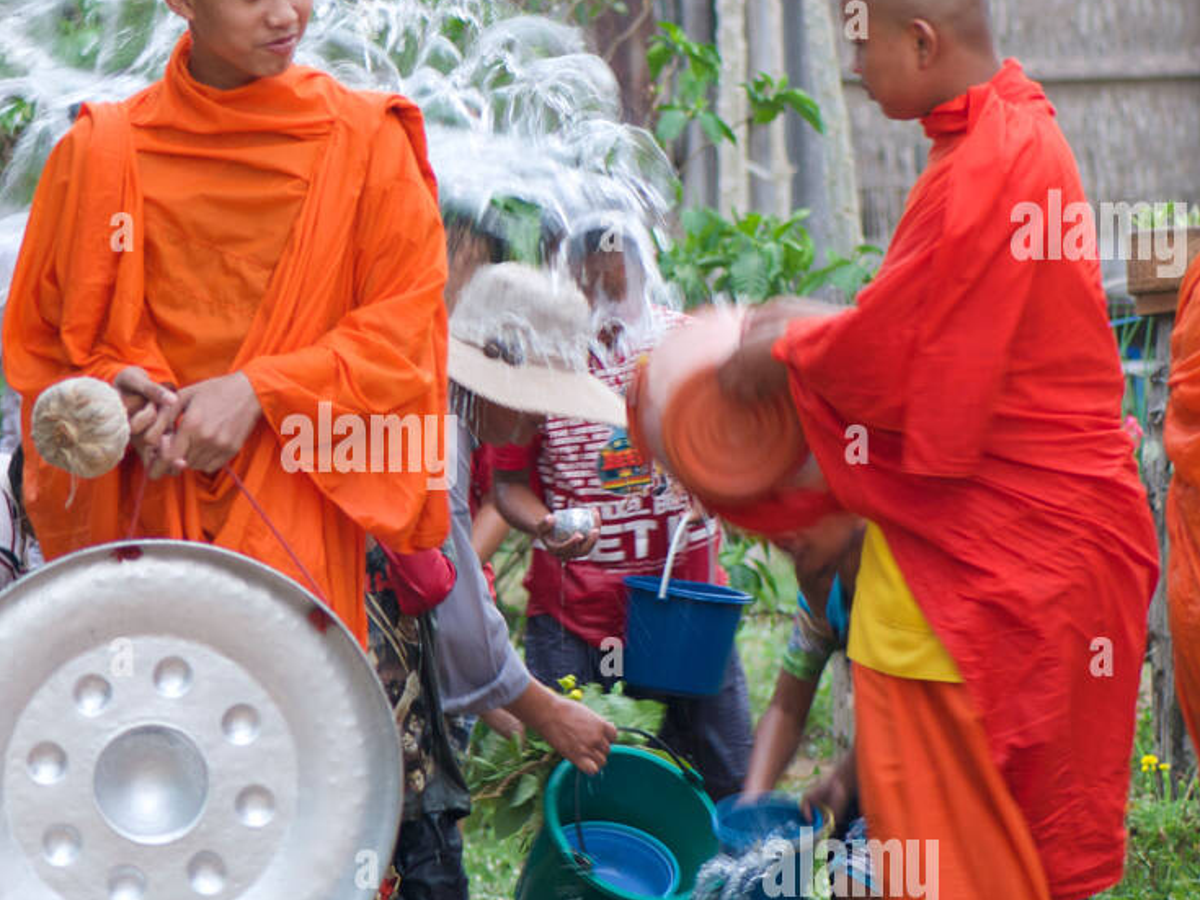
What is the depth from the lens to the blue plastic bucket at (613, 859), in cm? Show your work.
Opposite edges: (561, 830), (679, 869)
True span parallel to the image plane ≈ 23.7 cm
Apparent span = √((679 − 561)² + (869 − 830)²) = 124 px
Focal length ≈ 2420 px
Depth = focal length × true span / apparent span = 2420 × 23.7 / 124 = 462.5 cm
